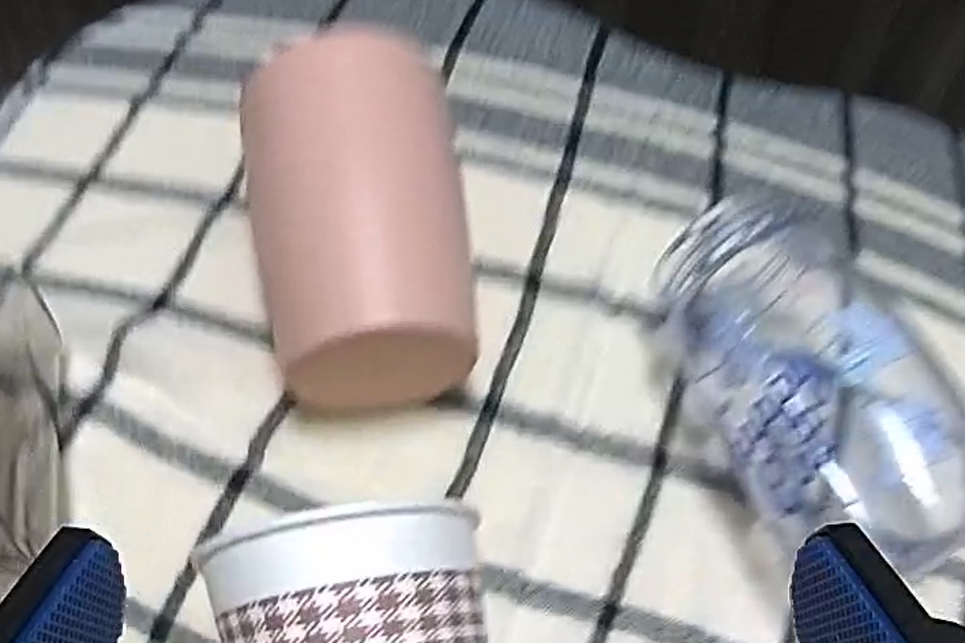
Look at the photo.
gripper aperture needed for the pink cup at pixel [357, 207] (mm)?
65 millimeters or so.
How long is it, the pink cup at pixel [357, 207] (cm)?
12.1 centimeters.
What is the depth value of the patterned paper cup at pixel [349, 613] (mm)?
It's about 167 millimeters away.
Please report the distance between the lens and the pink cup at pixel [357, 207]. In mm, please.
That's 237 millimeters.
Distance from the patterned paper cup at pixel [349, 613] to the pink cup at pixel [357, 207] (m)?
About 0.116 meters.
